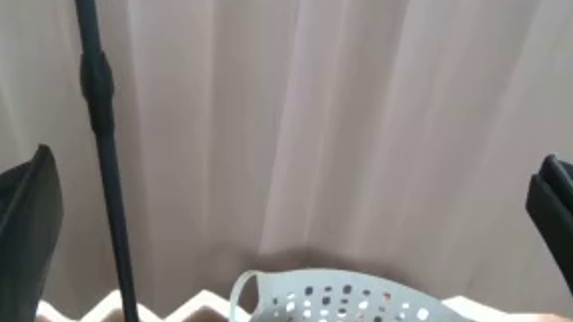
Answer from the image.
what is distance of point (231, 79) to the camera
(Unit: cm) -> Approximately 103.8 cm.
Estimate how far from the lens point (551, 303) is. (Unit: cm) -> That's 149.2 cm.
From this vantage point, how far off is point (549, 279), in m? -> The camera is 1.429 m from point (549, 279).
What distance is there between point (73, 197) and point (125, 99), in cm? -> It's about 27.2 cm.
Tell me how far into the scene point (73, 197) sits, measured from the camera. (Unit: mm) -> 1172 mm.
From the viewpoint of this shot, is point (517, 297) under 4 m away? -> yes
